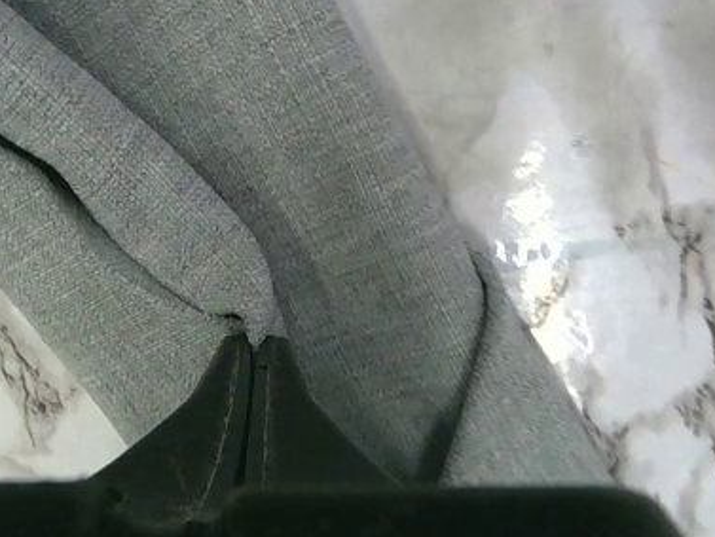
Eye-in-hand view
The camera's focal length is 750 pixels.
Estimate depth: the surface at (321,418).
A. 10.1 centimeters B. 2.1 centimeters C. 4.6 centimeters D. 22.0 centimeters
A
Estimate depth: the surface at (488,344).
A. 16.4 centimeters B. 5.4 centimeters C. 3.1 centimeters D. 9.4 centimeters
A
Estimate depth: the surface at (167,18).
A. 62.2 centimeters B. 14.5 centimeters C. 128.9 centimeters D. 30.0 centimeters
B
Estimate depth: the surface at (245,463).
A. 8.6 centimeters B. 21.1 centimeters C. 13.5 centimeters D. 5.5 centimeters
A
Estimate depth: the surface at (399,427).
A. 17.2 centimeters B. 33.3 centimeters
A
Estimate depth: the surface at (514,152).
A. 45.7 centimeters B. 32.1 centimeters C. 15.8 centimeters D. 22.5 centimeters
C
